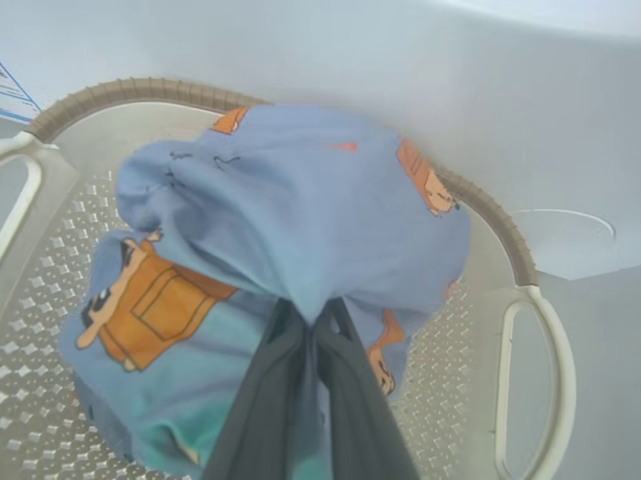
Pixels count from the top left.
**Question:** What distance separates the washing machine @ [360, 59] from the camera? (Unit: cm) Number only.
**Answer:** 15.2

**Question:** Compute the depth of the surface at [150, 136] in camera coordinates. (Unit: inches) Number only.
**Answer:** 7.7

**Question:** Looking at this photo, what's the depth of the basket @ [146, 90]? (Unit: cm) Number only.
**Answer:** 17.1

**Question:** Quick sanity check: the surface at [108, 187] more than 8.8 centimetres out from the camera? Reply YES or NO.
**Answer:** YES.

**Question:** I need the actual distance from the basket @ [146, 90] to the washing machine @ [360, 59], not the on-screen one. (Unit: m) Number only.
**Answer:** 0.113

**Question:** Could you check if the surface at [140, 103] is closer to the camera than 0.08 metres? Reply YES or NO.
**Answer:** NO.

